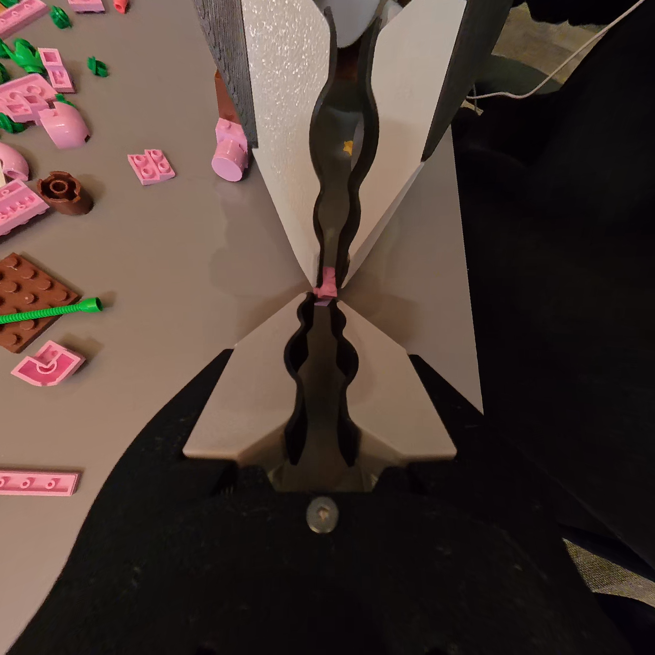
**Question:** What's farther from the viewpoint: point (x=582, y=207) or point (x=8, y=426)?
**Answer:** point (x=582, y=207)

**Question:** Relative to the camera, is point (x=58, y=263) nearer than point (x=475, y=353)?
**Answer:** yes

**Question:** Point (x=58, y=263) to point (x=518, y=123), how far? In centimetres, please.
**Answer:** 28.9 cm

